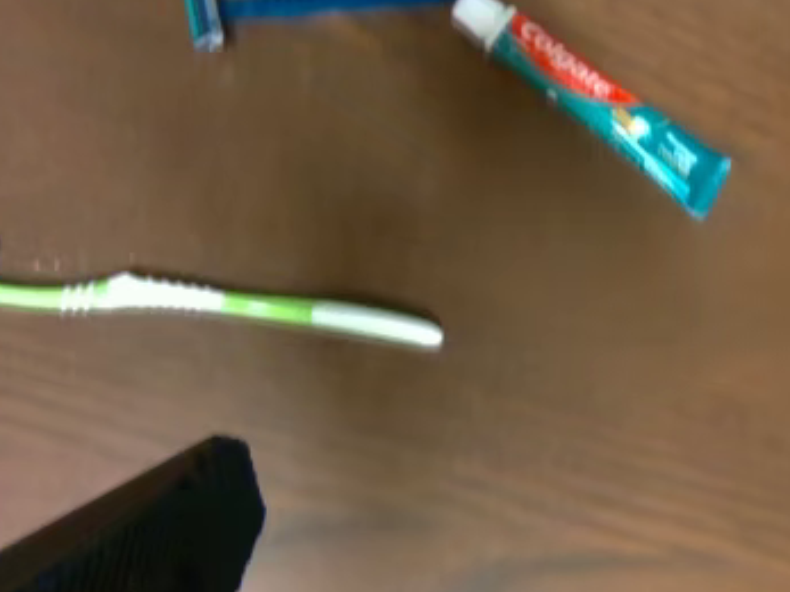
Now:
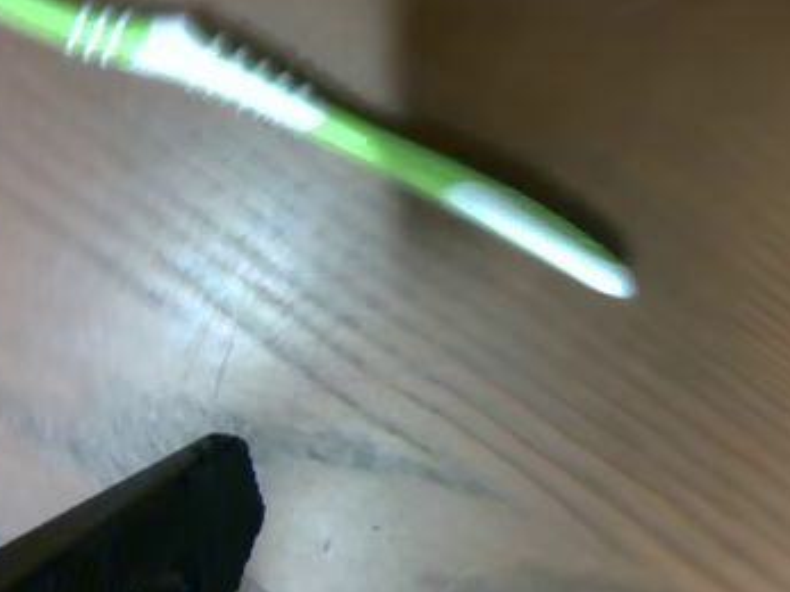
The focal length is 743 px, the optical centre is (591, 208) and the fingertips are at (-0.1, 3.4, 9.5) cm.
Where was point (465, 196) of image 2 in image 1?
[322, 312]
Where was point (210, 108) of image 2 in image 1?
[153, 321]
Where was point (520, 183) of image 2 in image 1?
[358, 299]
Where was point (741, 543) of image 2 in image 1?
[602, 493]
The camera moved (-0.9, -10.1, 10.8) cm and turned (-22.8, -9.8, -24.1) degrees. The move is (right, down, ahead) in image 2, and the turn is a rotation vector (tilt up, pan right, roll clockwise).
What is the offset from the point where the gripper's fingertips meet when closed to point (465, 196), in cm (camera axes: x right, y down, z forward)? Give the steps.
Same point in image 1: (322, 312)
Lens distortion: small
With the camera's turn undone = (322, 312) rotated by (22.8, 9.8, 24.1) degrees = (491, -74)
Shift in y = -74 - 196 = -270 px
Pixels from centre = -74 - 208 = -282 px
Depth = (focal length × move down - pixels from centre × move ahead) / shift = (743 × (-10.1) - (-282) × 10.8) / (-270) = (-7504.3 - (-3045.6)) / (-270) = -4458.7 / (-270) = 16.5 cm
Right of the camera = (x - centre x) × depth / focal length = (465 - 591) × 16.5 / 743 = -2.8 cm
Down from the camera = (y - centre y) × depth / focal length = (196 - 208) × 16.5 / 743 = -0.3 cm
From the fingertips = (right, down, depth) - fingertips = (-2.8, -0.3, 16.5) - (-0.1, 3.4, 9.5) = (-2.7, -3.7, 7.0) cm
Between the fingers? no
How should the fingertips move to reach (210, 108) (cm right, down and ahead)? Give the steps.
Same point in image 1: (153, 321)
Lens distortion: small
With the camera's turn undone = (153, 321) rotated by (22.8, 9.8, 24.1) degrees = (340, -131)
Shift in y = -131 - 108 = -239 px
Pixels from centre = -131 - 208 = -339 px
Depth = (focal length × move down - pixels from centre × move ahead) / shift = (743 × (-10.1) - (-339) × 10.8) / (-239) = (-7504.3 - (-3661.2)) / (-239) = -3843.1 / (-239) = 16.1 cm
Right of the camera = (x - centre x) × depth / focal length = (210 - 591) × 16.1 / 743 = -8.3 cm
Down from the camera = (y - centre y) × depth / focal length = (108 - 208) × 16.1 / 743 = -2.2 cm
From the fingertips = (right, down, depth) - fingertips = (-8.3, -2.2, 16.1) - (-0.1, 3.4, 9.5) = (-8.2, -5.6, 6.6) cm
Between the fingers? no
